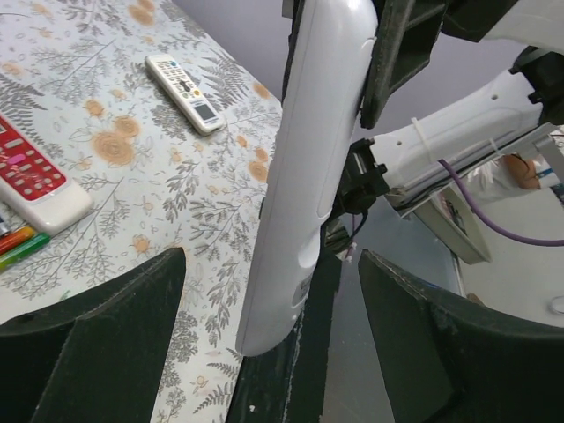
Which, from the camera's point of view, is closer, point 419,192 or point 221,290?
point 221,290

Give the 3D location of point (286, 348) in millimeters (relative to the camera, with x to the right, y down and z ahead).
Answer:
(14, 160, 412)

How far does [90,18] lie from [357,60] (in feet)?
1.64

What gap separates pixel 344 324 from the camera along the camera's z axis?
502 mm

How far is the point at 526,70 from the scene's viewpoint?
402mm

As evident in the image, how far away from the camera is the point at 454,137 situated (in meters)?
0.43

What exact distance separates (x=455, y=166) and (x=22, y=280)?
0.78 meters

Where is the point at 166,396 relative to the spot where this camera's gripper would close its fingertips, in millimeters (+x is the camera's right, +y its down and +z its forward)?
(-94, 140, 149)

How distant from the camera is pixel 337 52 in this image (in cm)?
9.9

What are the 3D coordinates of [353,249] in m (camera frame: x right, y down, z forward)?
(0.140, 0.062, 0.615)

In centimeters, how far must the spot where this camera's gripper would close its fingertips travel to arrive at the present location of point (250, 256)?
29.9

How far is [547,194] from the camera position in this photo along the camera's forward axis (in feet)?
7.70

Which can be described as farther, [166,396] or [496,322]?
[166,396]

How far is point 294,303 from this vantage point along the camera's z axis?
135 mm

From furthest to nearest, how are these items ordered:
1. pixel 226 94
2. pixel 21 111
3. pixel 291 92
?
1. pixel 226 94
2. pixel 21 111
3. pixel 291 92

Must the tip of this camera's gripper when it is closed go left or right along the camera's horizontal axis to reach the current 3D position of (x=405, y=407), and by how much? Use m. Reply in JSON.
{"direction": "right", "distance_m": 0.039}

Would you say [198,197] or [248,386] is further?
[198,197]

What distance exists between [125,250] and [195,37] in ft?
1.45

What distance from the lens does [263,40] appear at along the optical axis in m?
0.68

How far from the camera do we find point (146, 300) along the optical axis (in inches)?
4.27

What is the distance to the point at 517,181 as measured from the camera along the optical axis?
4.725 ft

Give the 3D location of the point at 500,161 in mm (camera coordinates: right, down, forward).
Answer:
(912, -214, 1382)

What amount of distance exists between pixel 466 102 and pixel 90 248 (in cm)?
45.7

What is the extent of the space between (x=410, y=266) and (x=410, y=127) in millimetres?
378

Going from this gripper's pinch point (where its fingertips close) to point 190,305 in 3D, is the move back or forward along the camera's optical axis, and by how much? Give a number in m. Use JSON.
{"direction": "forward", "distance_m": 0.207}

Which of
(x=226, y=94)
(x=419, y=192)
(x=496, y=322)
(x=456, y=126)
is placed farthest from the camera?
(x=419, y=192)

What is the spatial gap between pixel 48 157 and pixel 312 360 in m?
0.36
